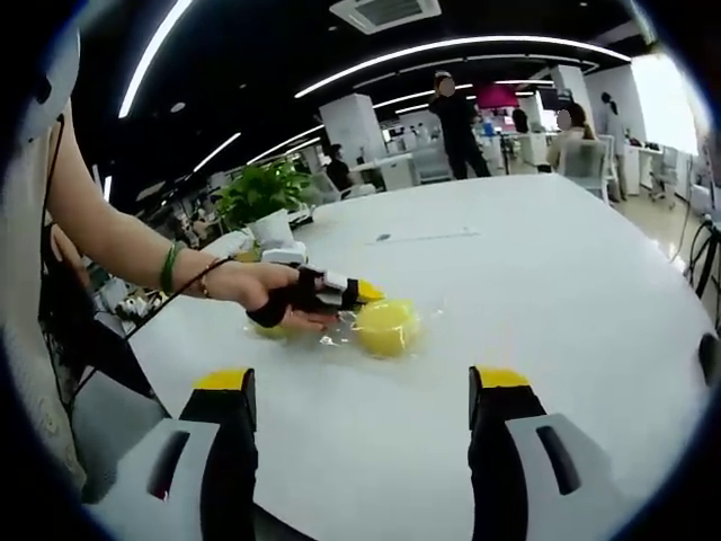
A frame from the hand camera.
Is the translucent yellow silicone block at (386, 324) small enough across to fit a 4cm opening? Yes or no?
No.
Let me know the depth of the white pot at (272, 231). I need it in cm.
80.3cm or so.
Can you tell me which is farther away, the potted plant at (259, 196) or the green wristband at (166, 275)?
That would be the potted plant.
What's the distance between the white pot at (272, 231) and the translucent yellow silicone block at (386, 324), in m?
~0.664m
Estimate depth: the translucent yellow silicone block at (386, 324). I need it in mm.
It's roughly 274mm from the lens.
